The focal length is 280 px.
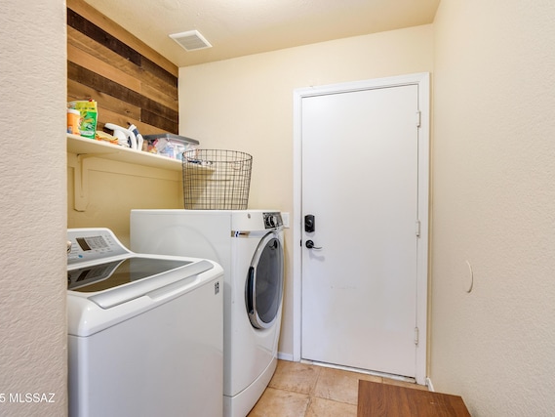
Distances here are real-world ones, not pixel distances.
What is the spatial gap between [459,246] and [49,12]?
1.55 m

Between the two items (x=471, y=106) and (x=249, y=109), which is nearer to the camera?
(x=471, y=106)

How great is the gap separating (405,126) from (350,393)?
1796 mm

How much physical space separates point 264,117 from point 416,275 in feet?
5.27

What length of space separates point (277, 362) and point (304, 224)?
3.55 ft

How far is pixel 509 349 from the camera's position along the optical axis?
0.74 meters

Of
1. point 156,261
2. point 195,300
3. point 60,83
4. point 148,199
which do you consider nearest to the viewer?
point 60,83

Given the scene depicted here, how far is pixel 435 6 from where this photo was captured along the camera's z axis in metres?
1.68

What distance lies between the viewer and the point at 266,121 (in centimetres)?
223

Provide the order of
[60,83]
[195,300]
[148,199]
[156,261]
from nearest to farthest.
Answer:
[60,83] < [195,300] < [156,261] < [148,199]

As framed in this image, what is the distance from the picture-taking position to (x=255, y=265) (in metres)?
1.56

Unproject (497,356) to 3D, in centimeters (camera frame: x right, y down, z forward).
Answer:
(64, 43, 81)

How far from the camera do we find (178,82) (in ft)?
8.17

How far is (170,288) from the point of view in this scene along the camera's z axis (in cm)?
99

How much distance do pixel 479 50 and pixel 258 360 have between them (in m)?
1.85

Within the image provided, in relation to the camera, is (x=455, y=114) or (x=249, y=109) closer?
(x=455, y=114)

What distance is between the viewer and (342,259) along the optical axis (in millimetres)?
2036

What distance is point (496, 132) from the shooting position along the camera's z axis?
33.8 inches

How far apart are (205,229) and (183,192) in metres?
0.92

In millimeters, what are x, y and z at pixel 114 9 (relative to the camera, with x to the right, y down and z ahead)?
(-1003, -1226, 1744)

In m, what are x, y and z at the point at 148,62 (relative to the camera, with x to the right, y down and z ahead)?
(-0.98, -1.11, 2.15)

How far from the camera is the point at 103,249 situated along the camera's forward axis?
1377 millimetres
